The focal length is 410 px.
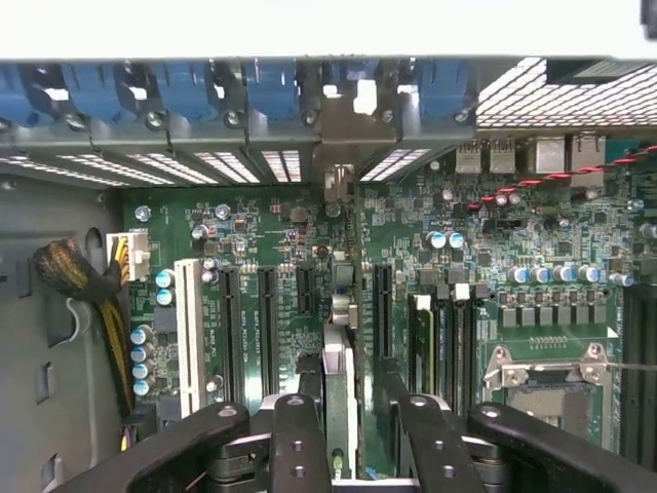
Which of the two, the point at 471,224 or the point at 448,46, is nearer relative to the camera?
the point at 448,46

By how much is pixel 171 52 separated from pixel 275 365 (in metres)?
0.181

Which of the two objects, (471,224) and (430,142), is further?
(471,224)

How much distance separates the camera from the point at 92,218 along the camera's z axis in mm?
196

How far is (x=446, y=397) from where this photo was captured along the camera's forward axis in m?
0.224

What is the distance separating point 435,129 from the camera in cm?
11.0

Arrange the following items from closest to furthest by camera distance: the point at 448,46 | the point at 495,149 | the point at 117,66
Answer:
the point at 448,46 < the point at 117,66 < the point at 495,149

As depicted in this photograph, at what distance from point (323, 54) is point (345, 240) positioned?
15.3 centimetres

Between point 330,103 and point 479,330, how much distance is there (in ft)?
0.551

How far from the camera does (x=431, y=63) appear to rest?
0.092m

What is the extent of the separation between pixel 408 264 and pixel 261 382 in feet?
0.338

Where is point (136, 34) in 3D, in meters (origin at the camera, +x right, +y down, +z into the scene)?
(-0.031, -0.035, 0.065)

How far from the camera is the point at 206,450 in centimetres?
9.1

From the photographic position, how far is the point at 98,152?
114 mm

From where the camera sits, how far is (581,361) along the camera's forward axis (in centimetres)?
22.9

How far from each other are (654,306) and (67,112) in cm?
28.8

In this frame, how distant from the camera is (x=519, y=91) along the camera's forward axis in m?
0.126

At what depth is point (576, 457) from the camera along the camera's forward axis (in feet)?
0.266

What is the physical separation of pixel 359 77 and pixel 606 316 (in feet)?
0.698

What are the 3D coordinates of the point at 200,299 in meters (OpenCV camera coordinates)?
(-0.067, 0.025, 0.214)

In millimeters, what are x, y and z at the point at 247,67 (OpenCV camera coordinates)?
(-18, -41, 89)

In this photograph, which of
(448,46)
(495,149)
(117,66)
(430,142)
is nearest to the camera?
(448,46)

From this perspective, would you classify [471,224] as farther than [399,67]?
Yes
